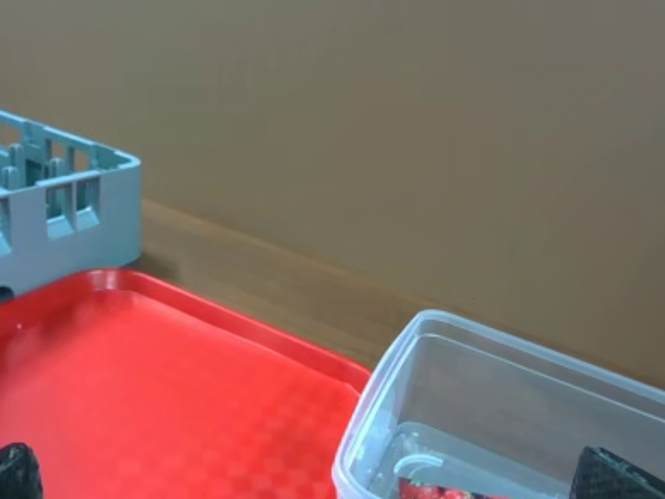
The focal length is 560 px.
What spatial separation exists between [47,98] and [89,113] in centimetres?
7.6

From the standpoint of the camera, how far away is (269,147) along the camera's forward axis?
0.641 m

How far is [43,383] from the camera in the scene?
0.363 metres

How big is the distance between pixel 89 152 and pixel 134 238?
100 mm

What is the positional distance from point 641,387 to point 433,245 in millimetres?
296

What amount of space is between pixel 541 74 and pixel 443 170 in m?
0.124

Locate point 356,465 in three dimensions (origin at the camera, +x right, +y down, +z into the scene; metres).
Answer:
(0.010, 0.093, 0.236)

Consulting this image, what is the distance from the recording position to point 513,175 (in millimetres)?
553

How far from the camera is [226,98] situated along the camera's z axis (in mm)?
643

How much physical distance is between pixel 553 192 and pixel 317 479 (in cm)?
35.9

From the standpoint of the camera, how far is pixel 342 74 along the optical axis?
1.923 feet

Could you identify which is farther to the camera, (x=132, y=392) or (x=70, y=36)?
(x=70, y=36)

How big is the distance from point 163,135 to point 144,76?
0.074 metres

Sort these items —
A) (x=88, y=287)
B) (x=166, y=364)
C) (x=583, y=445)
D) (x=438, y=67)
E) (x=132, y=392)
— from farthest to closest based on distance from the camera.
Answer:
1. (x=438, y=67)
2. (x=88, y=287)
3. (x=166, y=364)
4. (x=132, y=392)
5. (x=583, y=445)

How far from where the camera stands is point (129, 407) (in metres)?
0.361

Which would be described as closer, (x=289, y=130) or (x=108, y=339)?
(x=108, y=339)

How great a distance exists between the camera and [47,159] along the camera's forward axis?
1.895 ft

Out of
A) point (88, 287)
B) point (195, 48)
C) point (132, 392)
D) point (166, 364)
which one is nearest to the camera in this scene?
point (132, 392)

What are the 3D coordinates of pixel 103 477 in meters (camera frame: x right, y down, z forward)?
(-0.131, 0.130, 0.304)

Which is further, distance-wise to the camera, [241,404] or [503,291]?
[503,291]

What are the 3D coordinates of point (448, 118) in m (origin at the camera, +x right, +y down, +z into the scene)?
(0.114, -0.129, 0.560)

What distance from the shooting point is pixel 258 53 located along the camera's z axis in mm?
613

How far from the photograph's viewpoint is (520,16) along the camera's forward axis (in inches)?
20.17
